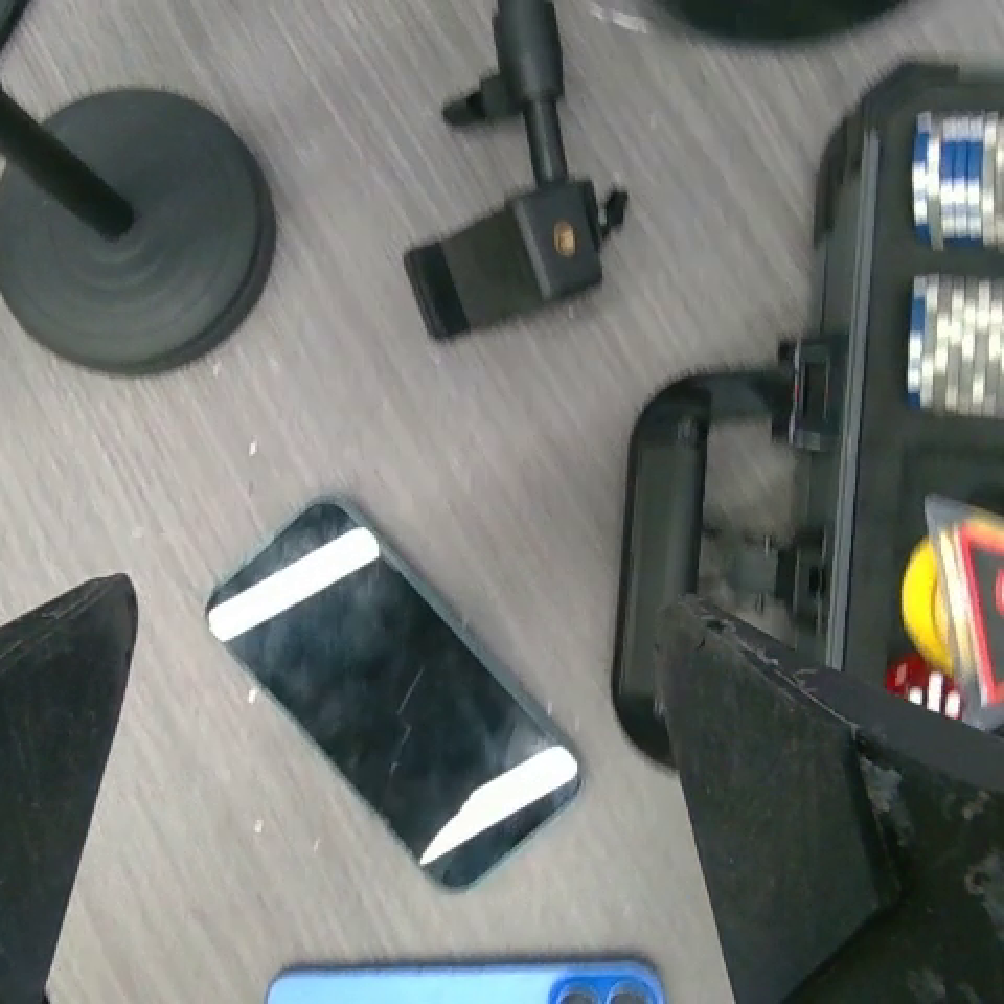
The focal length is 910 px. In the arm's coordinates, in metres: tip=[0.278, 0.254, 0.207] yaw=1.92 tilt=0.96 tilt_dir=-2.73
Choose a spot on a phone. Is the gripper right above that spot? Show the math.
Phone: at (454, 754)
Where the gripper would land: (442, 588)
Gap right in the image ≈ 0.005 m
Gap up in the image ≈ -0.060 m
Image right, in the arm's axes = (cos(yaw), sin(yaw)) = (cos(1.92), sin(1.92)) = (-0.342, 0.940)
Image up, in the arm's axes = (-sin(yaw), cos(yaw)) = (-0.940, -0.342)
Move = gap right × image right + gap up × image up = 0.005 × (-0.342, 0.940) + (-0.060) × (-0.940, -0.342) = (0.055, 0.025) m
Goal = tip + move = (0.278, 0.254) + (0.055, 0.025) = (0.333, 0.279) m
Length of the move = √(0.055² + 0.025²) = 0.060 m
Lined up (within 0.02 m)? 0.060 ≥ 0.02, so no
